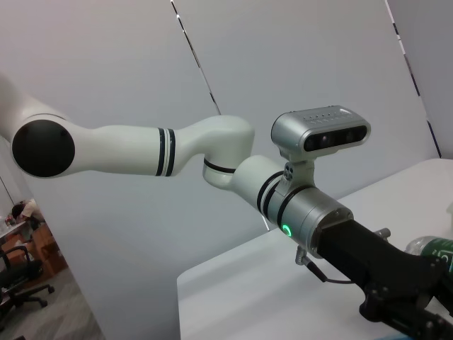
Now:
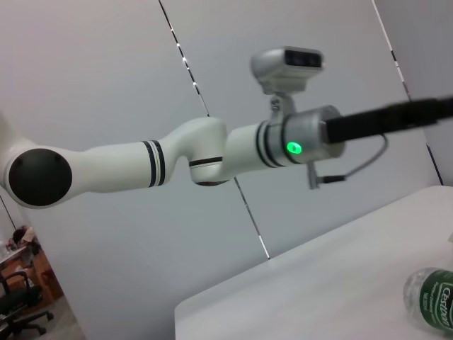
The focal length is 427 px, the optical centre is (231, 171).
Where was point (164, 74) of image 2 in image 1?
[164, 45]
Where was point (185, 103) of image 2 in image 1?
[186, 75]
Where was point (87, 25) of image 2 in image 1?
out of view
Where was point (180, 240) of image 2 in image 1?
[182, 212]
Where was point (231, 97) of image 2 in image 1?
[231, 69]
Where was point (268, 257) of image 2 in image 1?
[268, 229]
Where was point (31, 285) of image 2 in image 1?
[31, 259]
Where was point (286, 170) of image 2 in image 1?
hidden
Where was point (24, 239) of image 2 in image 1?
[23, 214]
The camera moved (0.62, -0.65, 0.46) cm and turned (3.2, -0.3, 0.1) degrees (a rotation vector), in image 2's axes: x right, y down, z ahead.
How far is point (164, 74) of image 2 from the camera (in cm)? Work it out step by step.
In image 1: (164, 45)
Lens distortion: small
Corrected for the turn = (164, 45) rotated by (-3.2, 0.3, -0.1) degrees = (167, 71)
Disparity in x = 167 − 164 = 3 px, too small to triangulate
Estimated depth ≈ 84.3 cm
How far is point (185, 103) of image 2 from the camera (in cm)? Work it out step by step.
In image 1: (186, 75)
Lens distortion: small
Corrected for the turn = (186, 75) rotated by (-3.2, 0.3, -0.1) degrees = (189, 100)
Disparity in x = 189 − 185 = 4 px, too small to triangulate
Estimated depth ≈ 85.3 cm
